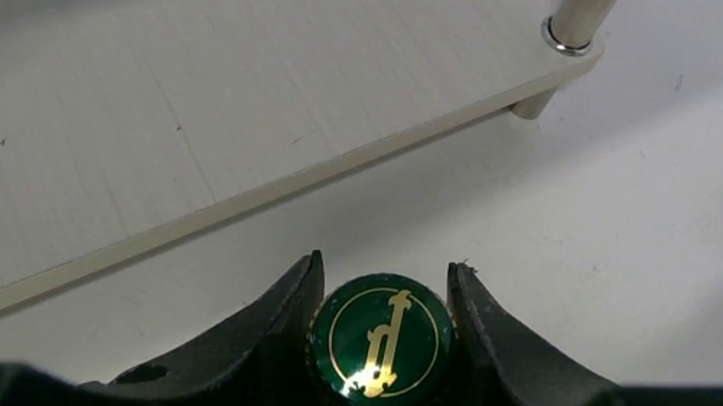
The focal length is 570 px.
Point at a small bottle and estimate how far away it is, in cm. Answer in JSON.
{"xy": [380, 346], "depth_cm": 10.4}
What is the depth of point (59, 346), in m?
0.252
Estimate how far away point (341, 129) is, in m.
0.259
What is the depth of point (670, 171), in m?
0.376
